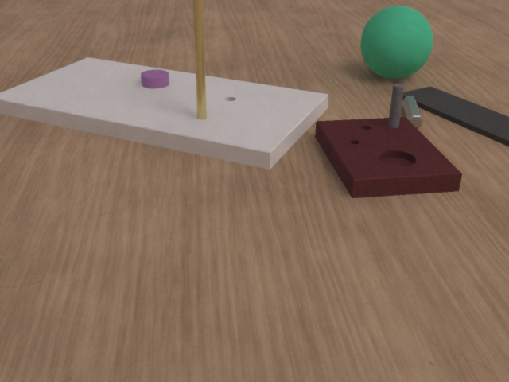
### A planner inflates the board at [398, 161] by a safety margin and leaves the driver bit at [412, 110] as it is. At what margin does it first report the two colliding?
approx. 0.7 cm

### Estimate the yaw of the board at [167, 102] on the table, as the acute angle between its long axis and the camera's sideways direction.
approx. 24°

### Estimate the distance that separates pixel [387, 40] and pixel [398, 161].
approx. 13.0 cm

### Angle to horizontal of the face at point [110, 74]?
approx. 0°

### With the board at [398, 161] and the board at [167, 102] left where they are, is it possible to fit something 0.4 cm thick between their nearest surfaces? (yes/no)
yes

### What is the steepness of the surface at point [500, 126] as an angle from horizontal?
approx. 0°

